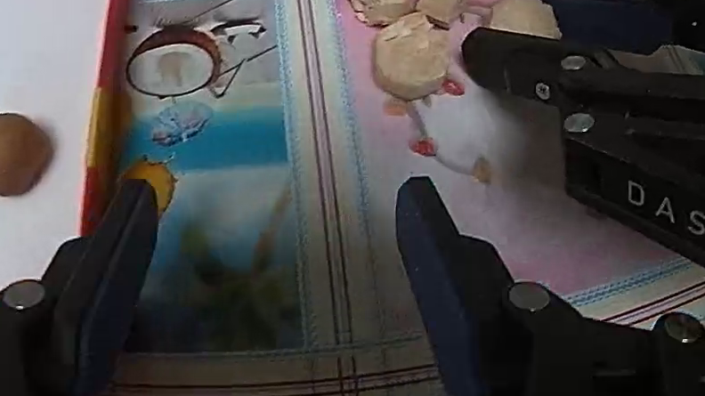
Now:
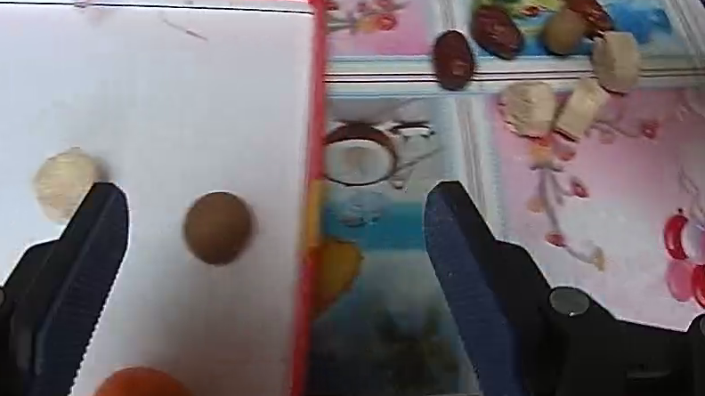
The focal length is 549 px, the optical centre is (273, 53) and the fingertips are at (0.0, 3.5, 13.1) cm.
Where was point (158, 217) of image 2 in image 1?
out of view
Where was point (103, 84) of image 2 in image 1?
out of view
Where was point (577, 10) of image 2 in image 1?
out of view
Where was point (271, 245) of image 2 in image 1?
[65, 170]
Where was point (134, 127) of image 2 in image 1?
out of view
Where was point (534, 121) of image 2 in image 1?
[384, 4]
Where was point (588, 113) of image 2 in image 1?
out of view
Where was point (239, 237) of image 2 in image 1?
[29, 163]
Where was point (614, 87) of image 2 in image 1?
out of view
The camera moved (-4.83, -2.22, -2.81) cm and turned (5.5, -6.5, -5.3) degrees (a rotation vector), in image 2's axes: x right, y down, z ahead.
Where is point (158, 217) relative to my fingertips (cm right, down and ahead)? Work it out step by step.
In image 1: out of view, so can't triangulate
Estimated depth ≈ 20.0 cm
Right of the camera ≈ -4.4 cm
Down from the camera ≈ 6.3 cm
Offset = (right, down, depth) - fingertips = (-4.4, 6.3, 20.0) - (0.0, 3.5, 13.1) = (-4.4, 2.8, 6.9) cm
Between the fingers? no
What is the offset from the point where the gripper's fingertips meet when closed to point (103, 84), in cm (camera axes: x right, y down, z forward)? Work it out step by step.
In image 1: out of view, so can't triangulate
Estimated depth ≈ 24.5 cm
Right of the camera ≈ -7.9 cm
Down from the camera ≈ 1.5 cm
Offset = (right, down, depth) - fingertips = (-7.9, 1.5, 24.5) - (0.0, 3.5, 13.1) = (-7.9, -2.0, 11.4) cm
Between the fingers? no
